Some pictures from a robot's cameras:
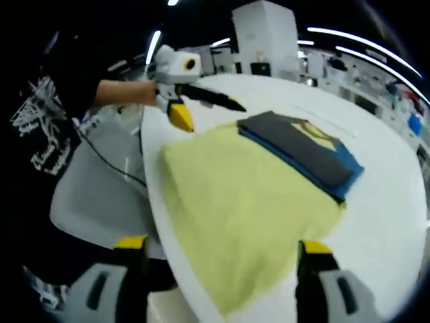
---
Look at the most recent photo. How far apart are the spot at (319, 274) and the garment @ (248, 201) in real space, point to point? Somewhere around 16 cm.
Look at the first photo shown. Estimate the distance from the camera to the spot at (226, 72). I'd estimate 489 cm.
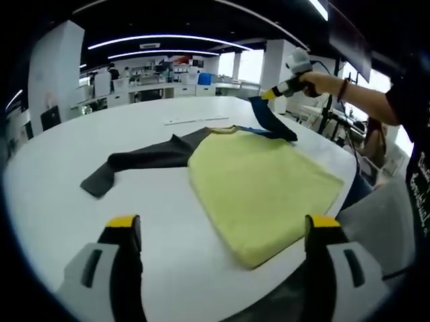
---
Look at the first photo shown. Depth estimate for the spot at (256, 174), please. I'd estimate 25 cm.
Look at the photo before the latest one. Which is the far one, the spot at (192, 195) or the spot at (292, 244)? It would be the spot at (192, 195).
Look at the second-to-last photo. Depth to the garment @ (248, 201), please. The depth is 21 cm.
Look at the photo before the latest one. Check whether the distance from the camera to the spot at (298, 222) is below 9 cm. no
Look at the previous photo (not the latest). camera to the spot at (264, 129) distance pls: I'd estimate 35 cm.
